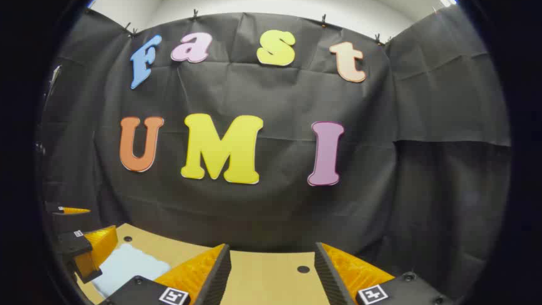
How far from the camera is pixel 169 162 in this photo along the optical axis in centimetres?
84.6

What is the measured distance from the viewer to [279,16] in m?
0.923

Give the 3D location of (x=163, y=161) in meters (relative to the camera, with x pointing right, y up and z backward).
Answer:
(-0.526, -0.044, -0.851)

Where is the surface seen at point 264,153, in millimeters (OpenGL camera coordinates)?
(-27, -6, -834)

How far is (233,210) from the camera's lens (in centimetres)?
81.3

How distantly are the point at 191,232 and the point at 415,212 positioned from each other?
3.710ft

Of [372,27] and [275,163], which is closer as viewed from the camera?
[275,163]

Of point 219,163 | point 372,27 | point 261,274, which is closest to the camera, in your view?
point 261,274

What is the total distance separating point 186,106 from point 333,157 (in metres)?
0.741

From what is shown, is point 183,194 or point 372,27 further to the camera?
point 372,27

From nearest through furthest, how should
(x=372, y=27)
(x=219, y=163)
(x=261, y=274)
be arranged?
(x=261, y=274), (x=219, y=163), (x=372, y=27)

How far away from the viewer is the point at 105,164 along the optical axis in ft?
2.750

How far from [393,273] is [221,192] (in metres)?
1.064

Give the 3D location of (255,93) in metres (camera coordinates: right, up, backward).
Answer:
(-0.073, 0.315, -0.876)

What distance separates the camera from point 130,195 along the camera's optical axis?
2.763 ft

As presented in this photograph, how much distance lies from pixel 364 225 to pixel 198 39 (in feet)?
4.799

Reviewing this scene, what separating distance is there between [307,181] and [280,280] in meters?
0.484

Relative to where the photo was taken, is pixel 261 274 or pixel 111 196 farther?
pixel 111 196

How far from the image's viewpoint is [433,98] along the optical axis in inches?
28.10

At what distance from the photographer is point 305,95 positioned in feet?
2.911

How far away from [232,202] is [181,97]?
2.058ft

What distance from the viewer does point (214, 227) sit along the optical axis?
816mm

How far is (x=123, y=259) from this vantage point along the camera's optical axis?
0.511 meters
